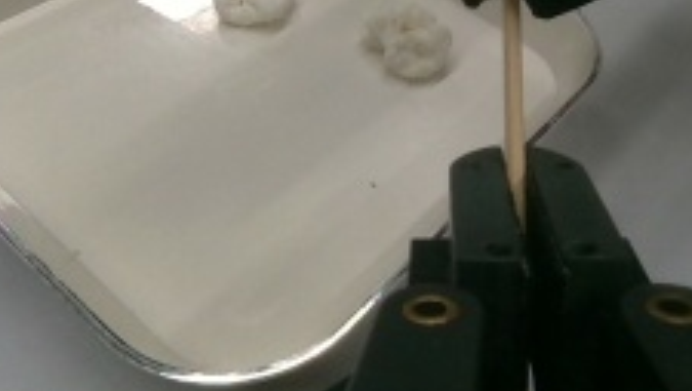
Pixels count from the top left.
How far do you reckon the surface at (182, 69) is from the surface at (527, 16)? Give it in centimetres. Number only.
Answer: 10.3
In this picture, how far from the camera is the surface at (284, 84)? Give it in centimetres. Number only.
Answer: 18.8
Checking: how far is the surface at (182, 69) from my camera right now? Give it in centimetres. Number only.
Answer: 19.1
Tell me how far into the scene the surface at (361, 284) sits, measured from the camera. Give it in centimetres. Number only.
Answer: 15.1
Tell which is farther away: the surface at (4, 346) or the surface at (496, 389).
Answer: surface at (4, 346)
If I'm looking through this camera, how far away is the surface at (229, 143)? Give it in centimetres. Number only.
Answer: 17.5
Find the distance between the surface at (361, 284) and the surface at (229, 143). Give it in centimetres. Number only.
Answer: 5.3
